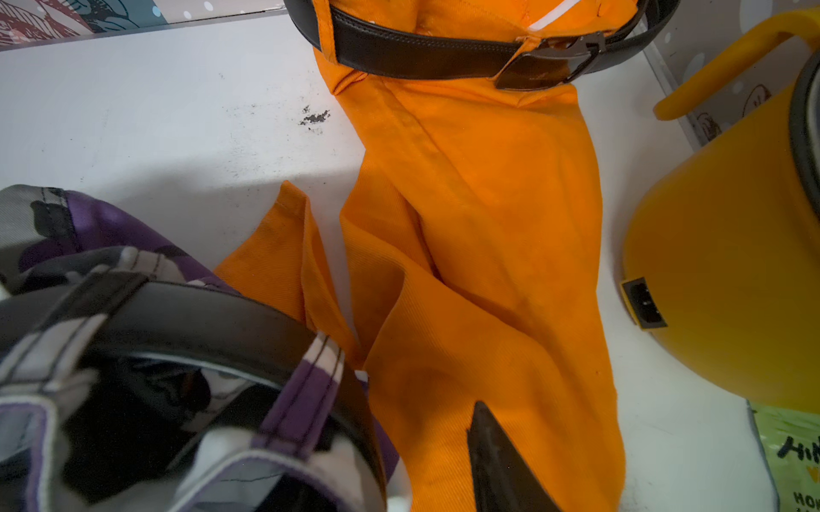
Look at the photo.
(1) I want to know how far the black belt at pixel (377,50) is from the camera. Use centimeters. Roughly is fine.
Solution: 20 centimeters
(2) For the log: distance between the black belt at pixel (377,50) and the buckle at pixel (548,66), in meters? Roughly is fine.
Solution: 0.14 meters
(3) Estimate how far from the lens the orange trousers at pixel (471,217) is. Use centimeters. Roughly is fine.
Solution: 18 centimeters
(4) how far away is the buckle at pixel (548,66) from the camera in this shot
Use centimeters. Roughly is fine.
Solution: 23 centimeters
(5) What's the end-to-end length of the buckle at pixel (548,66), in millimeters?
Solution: 87 millimeters
